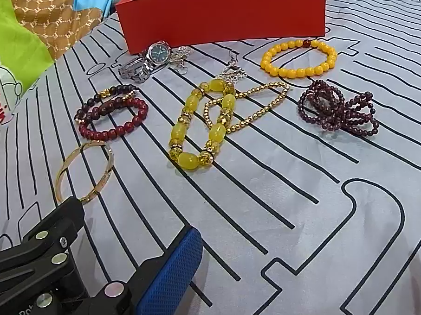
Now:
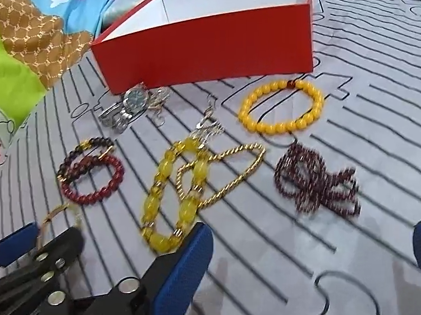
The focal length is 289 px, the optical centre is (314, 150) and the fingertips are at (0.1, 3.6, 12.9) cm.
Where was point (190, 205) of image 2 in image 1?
[219, 129]
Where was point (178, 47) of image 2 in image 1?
[202, 8]
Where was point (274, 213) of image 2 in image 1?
[300, 135]
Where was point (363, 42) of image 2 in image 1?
[366, 17]
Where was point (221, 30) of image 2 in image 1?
out of view
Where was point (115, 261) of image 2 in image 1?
[138, 185]
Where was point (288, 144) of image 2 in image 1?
[307, 85]
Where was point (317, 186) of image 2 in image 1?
[338, 110]
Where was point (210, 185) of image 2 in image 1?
[237, 115]
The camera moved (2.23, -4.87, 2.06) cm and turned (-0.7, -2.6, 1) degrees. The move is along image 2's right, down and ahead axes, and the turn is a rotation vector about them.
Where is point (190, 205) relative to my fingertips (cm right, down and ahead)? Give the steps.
In image 1: (219, 129)
Lens distortion: too large to triangulate
Estimated depth ~ 15.9 cm
Right of the camera ~ -7.4 cm
Down from the camera ~ 3.3 cm
From the fingertips = (right, down, depth) - fingertips = (-7.4, 3.3, 15.9) - (0.1, 3.6, 12.9) = (-7.5, -0.3, 3.0) cm
Would closing now pinch that exact spot? no
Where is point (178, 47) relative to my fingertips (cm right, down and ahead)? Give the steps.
In image 1: (202, 8)
Lens distortion: too large to triangulate
Estimated depth ~ 22.6 cm
Right of the camera ~ -12.2 cm
Down from the camera ~ -9.2 cm
From the fingertips = (right, down, depth) - fingertips = (-12.2, -9.2, 22.6) - (0.1, 3.6, 12.9) = (-12.3, -12.8, 9.7) cm
Would closing now pinch that exact spot? no
